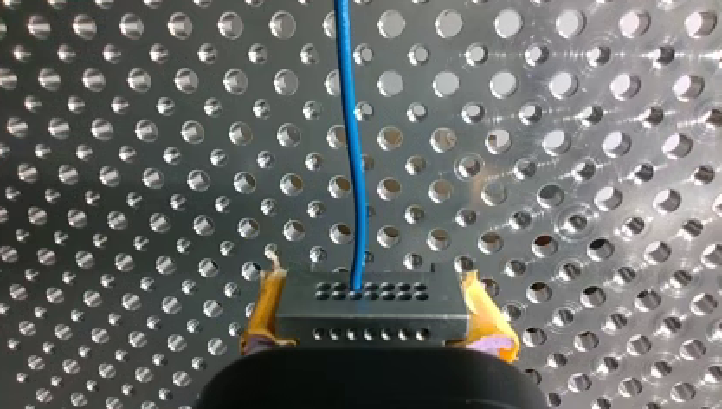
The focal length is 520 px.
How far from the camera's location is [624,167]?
0.188m

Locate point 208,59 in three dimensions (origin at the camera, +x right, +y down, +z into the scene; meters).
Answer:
(-0.058, -0.055, 0.202)

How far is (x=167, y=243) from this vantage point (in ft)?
0.754

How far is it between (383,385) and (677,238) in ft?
0.526

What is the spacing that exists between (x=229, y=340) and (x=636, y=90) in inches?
7.69

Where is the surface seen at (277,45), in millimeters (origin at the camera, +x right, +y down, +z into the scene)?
(-31, -59, 195)

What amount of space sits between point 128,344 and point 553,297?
196 millimetres

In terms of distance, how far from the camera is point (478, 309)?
0.412 ft

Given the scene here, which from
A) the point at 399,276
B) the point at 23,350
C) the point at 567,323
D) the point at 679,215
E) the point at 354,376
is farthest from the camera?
the point at 23,350

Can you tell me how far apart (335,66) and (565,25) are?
0.081 meters

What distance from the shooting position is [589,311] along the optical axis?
0.207m

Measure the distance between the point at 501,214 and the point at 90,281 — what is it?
0.187 meters

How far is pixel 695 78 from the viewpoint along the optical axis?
175 mm

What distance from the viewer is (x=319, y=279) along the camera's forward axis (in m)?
0.127

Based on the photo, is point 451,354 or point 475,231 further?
point 475,231

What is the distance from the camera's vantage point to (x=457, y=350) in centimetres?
8.6

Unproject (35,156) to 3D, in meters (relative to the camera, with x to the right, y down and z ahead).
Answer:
(-0.141, -0.021, 0.228)

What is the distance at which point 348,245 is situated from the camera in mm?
216

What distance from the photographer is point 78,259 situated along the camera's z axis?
241 mm

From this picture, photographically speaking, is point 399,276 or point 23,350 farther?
point 23,350

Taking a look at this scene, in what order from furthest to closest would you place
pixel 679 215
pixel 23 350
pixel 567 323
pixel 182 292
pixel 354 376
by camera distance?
pixel 23 350 → pixel 182 292 → pixel 567 323 → pixel 679 215 → pixel 354 376

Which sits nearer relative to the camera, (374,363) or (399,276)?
(374,363)

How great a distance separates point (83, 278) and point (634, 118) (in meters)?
0.241
